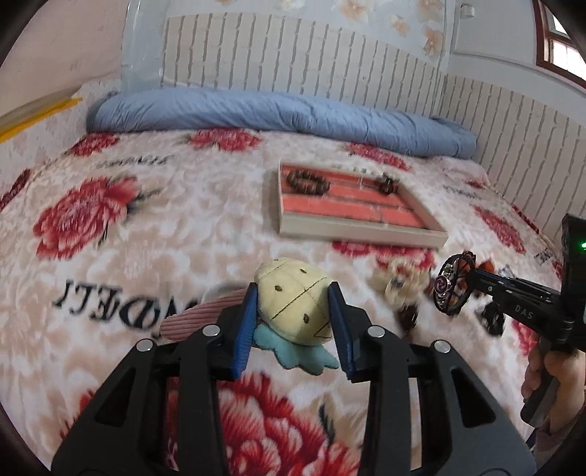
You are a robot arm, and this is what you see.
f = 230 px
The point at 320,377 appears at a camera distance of 17.8 cm.
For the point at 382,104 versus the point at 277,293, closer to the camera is the point at 277,293.
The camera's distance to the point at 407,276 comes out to 30.0 cm.
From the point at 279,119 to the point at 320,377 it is 85.8 cm.
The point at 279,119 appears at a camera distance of 80.8 cm.
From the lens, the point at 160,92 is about 71.4 cm away.
